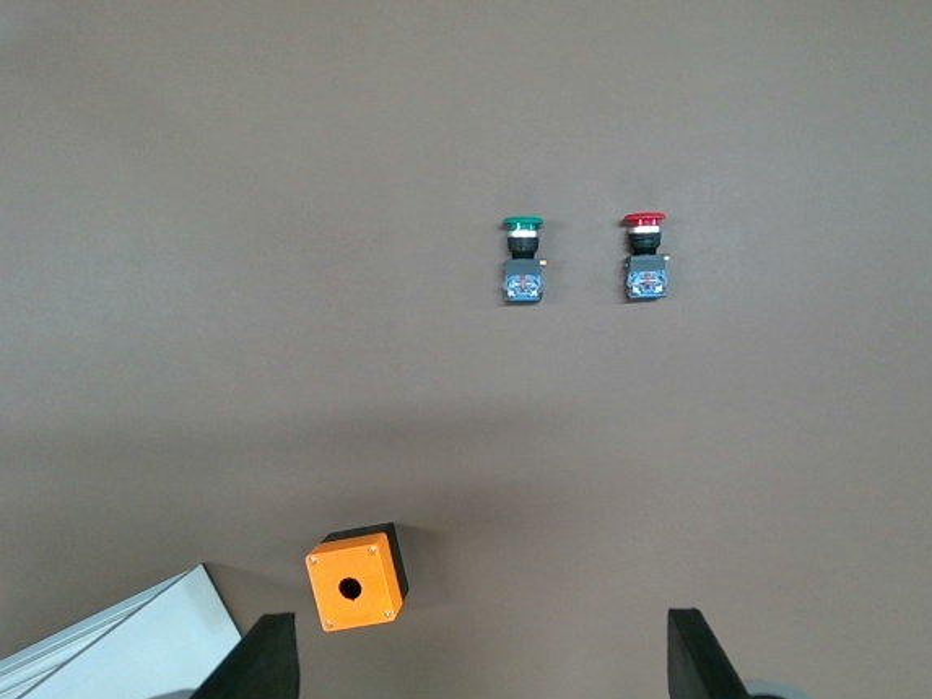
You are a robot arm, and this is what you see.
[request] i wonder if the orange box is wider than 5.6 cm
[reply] yep
